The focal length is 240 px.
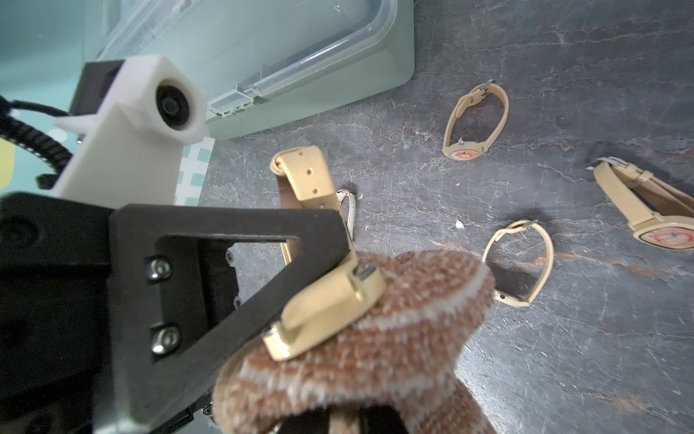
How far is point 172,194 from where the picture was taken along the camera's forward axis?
11.4 centimetres

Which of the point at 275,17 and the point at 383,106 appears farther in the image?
the point at 383,106

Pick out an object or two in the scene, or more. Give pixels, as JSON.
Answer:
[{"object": "brown striped cloth", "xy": [394, 338]}]

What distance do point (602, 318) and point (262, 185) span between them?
45.1cm

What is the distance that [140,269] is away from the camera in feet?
0.247

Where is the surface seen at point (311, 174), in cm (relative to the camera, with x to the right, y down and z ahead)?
(-1.2, -1.4, 9.6)

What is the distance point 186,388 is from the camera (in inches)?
2.63

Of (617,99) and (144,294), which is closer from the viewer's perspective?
(144,294)

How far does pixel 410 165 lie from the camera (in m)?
0.297

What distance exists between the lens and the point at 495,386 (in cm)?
24.0

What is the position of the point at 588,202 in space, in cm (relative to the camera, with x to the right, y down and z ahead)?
(21.6, -0.7, 21.2)

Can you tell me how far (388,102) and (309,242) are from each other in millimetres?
284

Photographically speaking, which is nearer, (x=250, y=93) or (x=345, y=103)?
(x=250, y=93)

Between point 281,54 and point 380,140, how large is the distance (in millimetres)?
147

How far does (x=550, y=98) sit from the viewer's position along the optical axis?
0.752 ft

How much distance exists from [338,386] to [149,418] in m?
0.051

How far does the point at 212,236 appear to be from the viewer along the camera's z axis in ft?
0.267

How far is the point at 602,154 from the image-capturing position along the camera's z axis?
209 millimetres
